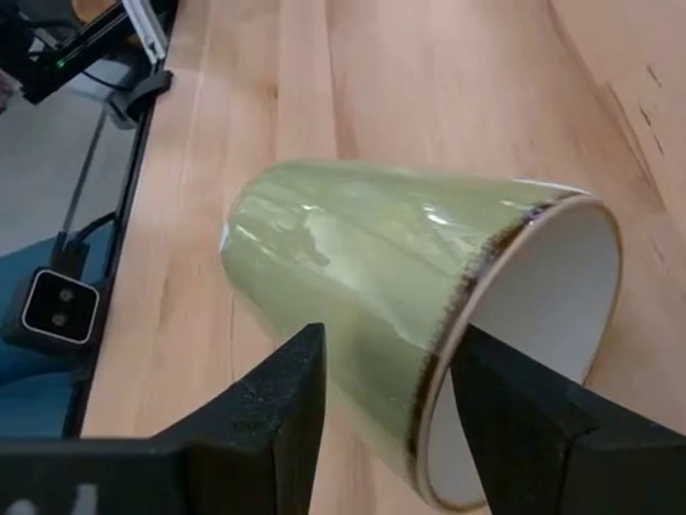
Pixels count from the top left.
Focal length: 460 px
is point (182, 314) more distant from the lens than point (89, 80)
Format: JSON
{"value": false}

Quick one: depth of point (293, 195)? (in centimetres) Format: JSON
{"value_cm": 14.7}

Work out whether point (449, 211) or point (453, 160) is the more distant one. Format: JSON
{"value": "point (453, 160)"}

